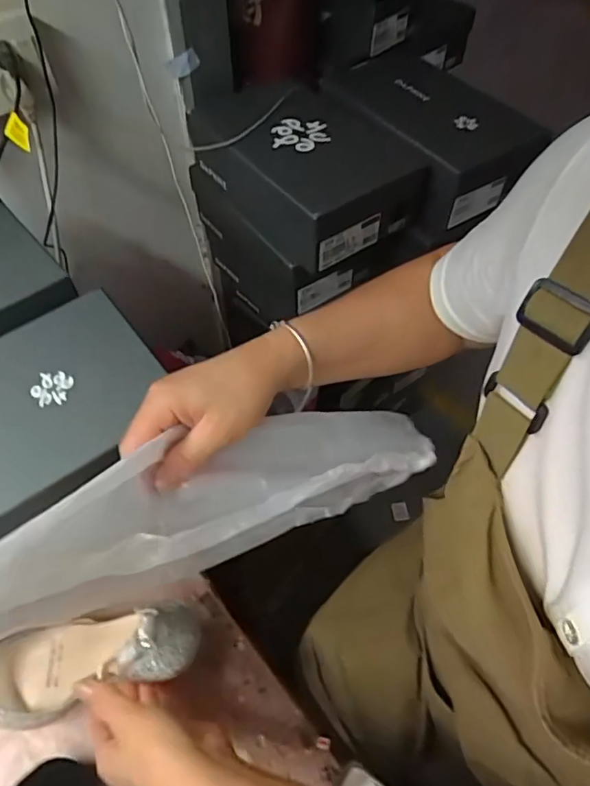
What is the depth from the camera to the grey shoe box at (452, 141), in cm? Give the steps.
Edges: (362, 64), (468, 230)
True span across the line of sight: about 30.0 cm
Span in pixels = sqrt((468 - 362)^2 + (230 - 64)^2) = 197 px
Focal length: about 540 px
Distance from the camera = focal length * true span / span in pixels = 540 * 30.0 / 197 = 82.2 cm
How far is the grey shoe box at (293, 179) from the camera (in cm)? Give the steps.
Edges: (235, 94), (382, 240)
True span across the line of sight: about 29.1 cm
Span in pixels = sqrt((382 - 235)^2 + (240 - 94)^2) = 207 px
Distance from the camera = focal length * true span / span in pixels = 540 * 29.1 / 207 = 75.9 cm
